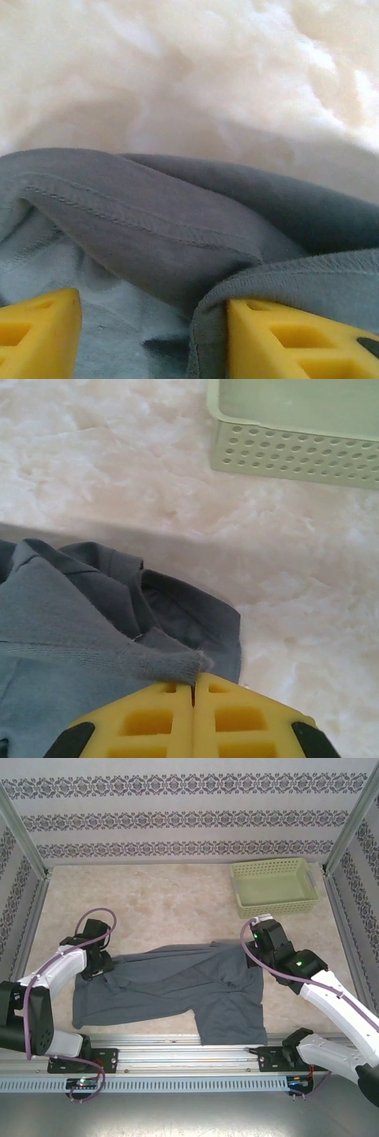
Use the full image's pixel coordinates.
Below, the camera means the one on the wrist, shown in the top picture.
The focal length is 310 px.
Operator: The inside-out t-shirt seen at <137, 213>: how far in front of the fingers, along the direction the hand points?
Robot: 0.8 centimeters
